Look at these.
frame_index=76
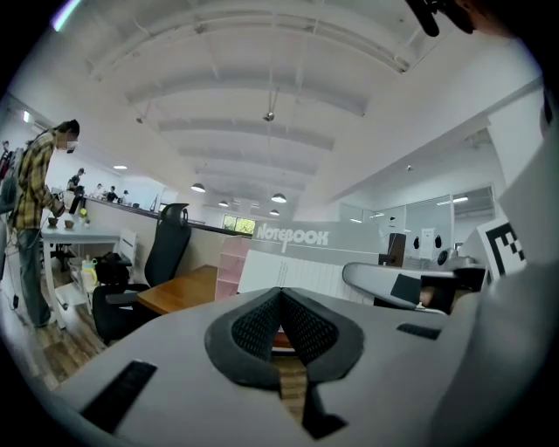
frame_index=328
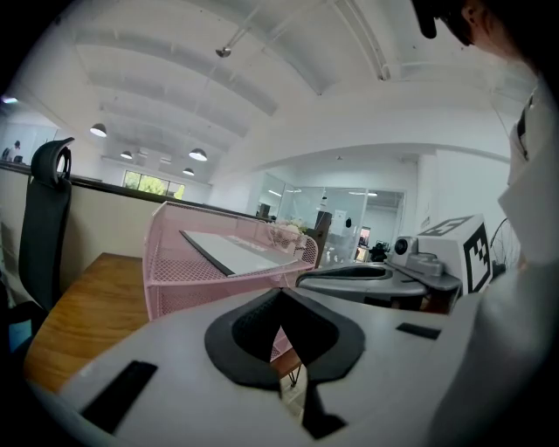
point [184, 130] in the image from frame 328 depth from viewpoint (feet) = 11
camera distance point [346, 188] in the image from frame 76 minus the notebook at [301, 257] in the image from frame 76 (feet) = 7
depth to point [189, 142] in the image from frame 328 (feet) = 13
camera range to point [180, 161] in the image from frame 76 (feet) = 14
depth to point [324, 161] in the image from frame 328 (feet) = 11
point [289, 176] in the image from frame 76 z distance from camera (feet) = 16
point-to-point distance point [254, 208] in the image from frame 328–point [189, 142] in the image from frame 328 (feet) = 12
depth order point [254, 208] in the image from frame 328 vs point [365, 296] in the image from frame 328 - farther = point [254, 208] in the image from frame 328
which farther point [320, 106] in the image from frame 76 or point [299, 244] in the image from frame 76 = point [320, 106] in the image from frame 76
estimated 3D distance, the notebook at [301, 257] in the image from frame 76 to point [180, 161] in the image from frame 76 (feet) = 20
